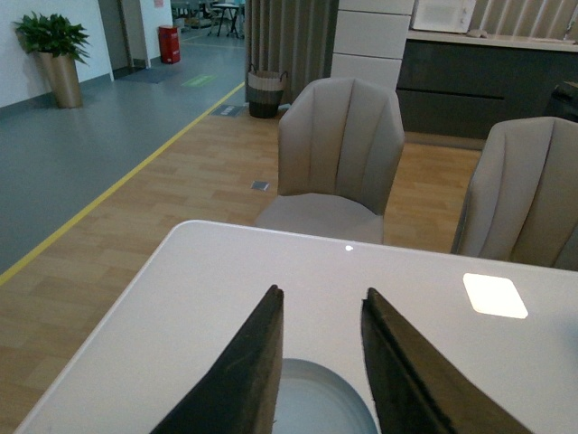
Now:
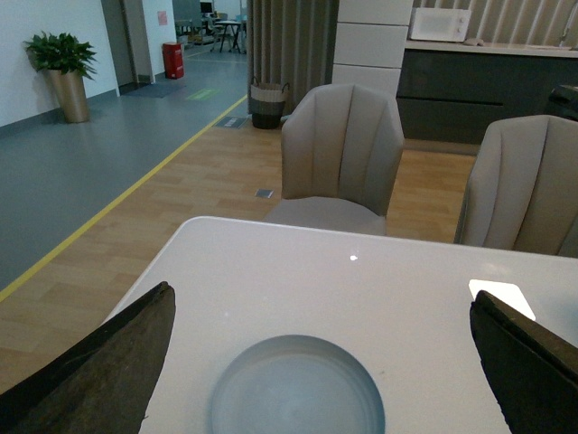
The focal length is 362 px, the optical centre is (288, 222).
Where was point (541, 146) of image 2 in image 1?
[545, 149]
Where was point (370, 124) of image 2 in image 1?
[370, 122]
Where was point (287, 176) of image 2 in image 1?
[283, 173]
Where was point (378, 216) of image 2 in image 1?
[376, 215]
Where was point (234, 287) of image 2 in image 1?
[225, 299]
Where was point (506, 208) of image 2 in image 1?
[506, 212]
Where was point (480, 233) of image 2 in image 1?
[479, 237]
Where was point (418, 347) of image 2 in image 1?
hidden
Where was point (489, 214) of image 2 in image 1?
[489, 218]
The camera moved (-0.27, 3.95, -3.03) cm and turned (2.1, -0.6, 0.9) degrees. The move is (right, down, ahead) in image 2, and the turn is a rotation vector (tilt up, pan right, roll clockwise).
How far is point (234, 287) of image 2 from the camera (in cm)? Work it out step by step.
In image 1: (225, 299)
Lens distortion: small
Corrected for the turn = (225, 299) rotated by (-2.1, 0.6, -0.9) degrees = (230, 314)
Disparity in y = 314 - 287 = 27 px
Pixels from centre = 314 - 222 = 92 px
Depth = (focal length * move down - pixels from centre * move ahead) / disparity = (362 * 3.95 - 92 * (-3.03)) / 27 = (1429.9 - (-278.76)) / 27 = 1708.66 / 27 = 63.3 cm
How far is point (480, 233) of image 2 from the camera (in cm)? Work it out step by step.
In image 1: (479, 237)
Lens distortion: small
Corrected for the turn = (479, 237) rotated by (-2.1, 0.6, -0.9) degrees = (485, 247)
Disparity in y = 247 - 233 = 14 px
Pixels from centre = 247 - 222 = 25 px
Depth = (focal length * move down - pixels from centre * move ahead) / disparity = (362 * 3.95 - 25 * (-3.03)) / 14 = (1429.9 - (-75.75)) / 14 = 1505.65 / 14 = 107.5 cm
